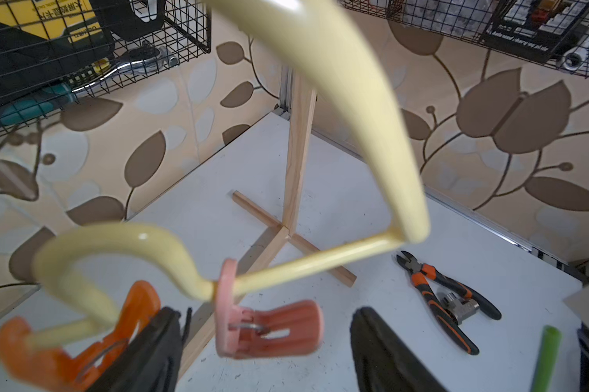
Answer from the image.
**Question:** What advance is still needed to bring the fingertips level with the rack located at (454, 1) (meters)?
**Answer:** Approx. 0.297 m.

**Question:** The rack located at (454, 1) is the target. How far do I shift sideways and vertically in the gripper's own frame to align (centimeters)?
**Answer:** Shift 22.0 cm to the right and 11.9 cm up.

